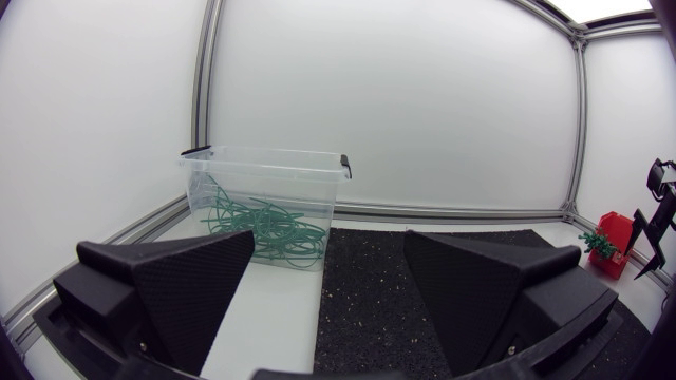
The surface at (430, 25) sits 52.8 centimetres from the camera.
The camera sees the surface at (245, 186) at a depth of 33.2 centimetres.
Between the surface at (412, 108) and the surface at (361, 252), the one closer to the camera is the surface at (361, 252).
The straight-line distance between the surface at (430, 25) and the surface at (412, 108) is 25.1 centimetres.
